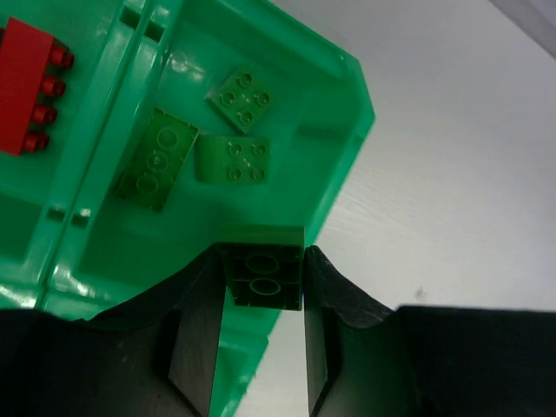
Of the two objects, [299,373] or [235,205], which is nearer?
[235,205]

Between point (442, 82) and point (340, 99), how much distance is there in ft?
0.43

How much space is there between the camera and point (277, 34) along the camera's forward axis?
19.1 cm

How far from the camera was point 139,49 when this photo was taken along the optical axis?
143 millimetres

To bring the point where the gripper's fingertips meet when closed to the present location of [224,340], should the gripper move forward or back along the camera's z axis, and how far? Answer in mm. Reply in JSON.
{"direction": "forward", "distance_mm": 42}

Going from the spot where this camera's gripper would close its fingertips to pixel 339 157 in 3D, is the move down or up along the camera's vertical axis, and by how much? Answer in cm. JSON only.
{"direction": "up", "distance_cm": 4.9}

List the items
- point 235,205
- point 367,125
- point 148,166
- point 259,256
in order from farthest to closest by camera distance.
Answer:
1. point 235,205
2. point 148,166
3. point 367,125
4. point 259,256

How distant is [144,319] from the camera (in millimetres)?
70

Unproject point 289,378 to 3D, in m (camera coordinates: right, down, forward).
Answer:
(0.014, 0.155, 0.318)

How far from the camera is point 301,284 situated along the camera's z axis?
0.14m

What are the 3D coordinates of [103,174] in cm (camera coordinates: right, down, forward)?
(-7.6, -1.8, 15.0)

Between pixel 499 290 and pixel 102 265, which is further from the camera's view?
pixel 499 290

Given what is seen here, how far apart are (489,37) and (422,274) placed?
8.71 inches

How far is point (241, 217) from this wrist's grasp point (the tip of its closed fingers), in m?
0.11

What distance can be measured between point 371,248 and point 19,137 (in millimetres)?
266

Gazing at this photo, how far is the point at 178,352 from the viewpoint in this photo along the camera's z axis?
0.250 feet

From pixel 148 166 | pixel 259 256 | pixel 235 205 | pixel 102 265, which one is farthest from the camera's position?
pixel 235 205

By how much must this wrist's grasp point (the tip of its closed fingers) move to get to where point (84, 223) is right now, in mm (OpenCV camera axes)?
(-80, -12, 3)

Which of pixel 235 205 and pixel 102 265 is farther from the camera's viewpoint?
pixel 235 205

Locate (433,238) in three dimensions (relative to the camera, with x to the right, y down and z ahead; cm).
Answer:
(15.4, 2.4, 33.0)

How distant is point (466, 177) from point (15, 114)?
13.84 inches

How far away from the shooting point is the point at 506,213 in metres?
0.35

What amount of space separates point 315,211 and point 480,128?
0.720ft

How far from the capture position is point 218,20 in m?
0.19

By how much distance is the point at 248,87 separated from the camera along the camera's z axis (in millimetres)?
220

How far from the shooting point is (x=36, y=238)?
0.481 ft

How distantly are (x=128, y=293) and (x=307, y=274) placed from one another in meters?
0.10
